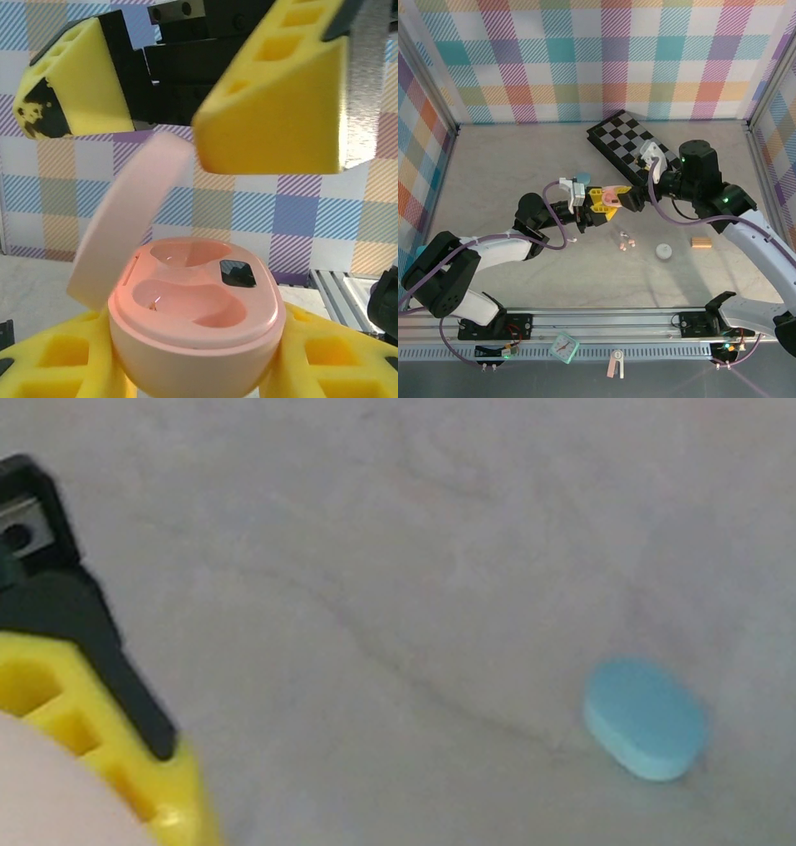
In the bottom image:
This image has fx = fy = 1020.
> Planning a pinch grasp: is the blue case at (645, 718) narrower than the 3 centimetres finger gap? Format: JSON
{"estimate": false}
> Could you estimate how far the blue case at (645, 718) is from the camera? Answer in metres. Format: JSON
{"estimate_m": 0.449}
